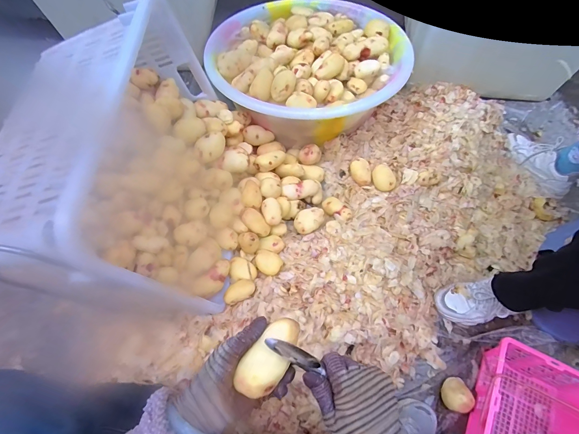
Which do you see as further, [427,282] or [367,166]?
[367,166]

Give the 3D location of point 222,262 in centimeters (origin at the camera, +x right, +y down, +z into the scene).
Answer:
(-16.6, 11.3, 71.1)

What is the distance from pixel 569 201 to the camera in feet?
3.063

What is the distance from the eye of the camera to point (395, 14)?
150.7 centimetres

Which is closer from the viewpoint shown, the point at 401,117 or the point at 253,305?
the point at 253,305

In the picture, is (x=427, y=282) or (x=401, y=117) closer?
(x=427, y=282)

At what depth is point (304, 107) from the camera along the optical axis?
2.784 feet

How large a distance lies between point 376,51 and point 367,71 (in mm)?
84

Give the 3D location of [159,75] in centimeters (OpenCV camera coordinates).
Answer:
(-36.8, -39.9, 83.8)

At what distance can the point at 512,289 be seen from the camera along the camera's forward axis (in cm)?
58.9

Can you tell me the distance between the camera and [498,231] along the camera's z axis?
84.3 centimetres

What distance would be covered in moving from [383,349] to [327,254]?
0.260 m

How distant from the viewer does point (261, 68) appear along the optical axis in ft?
2.895

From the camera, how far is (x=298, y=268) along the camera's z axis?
0.736m

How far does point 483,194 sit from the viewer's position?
866 millimetres

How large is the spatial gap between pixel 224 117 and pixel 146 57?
0.248m

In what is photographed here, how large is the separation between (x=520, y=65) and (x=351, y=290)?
41.06 inches

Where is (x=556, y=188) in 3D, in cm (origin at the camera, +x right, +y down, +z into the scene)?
(78.7, -8.1, 88.9)

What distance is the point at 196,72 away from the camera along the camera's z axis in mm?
866

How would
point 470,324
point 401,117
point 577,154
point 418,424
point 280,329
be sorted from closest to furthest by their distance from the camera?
point 280,329 → point 418,424 → point 470,324 → point 577,154 → point 401,117

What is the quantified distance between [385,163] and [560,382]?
0.674 metres

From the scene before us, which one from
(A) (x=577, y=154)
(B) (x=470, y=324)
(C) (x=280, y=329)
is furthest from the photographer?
(A) (x=577, y=154)

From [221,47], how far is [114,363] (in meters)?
1.056
